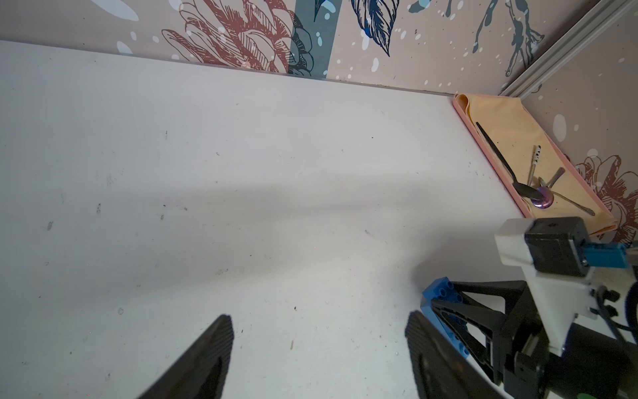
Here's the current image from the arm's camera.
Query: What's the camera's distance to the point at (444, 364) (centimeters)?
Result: 6.8 cm.
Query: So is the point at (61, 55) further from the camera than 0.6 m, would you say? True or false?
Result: False.
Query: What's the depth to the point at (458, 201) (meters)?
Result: 0.404 m.
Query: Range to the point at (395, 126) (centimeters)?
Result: 45.4 cm.
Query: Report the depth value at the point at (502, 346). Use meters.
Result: 0.177 m.
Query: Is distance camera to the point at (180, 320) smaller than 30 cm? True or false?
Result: True.
